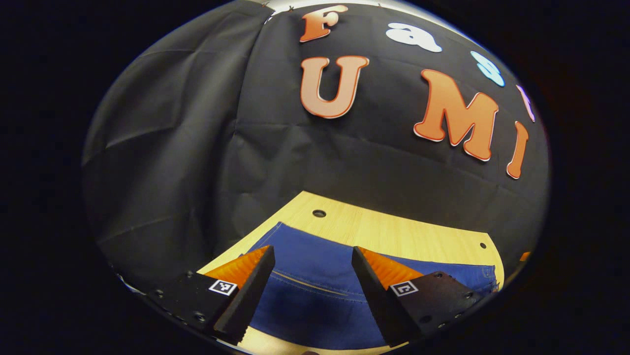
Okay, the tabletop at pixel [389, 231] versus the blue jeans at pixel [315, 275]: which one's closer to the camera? the blue jeans
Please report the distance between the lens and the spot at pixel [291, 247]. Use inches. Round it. 16 in
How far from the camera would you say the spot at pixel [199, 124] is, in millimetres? 483 mm
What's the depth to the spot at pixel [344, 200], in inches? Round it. 29 in
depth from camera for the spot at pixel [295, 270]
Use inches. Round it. 13 in
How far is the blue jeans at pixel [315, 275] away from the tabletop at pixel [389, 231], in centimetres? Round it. 37 cm
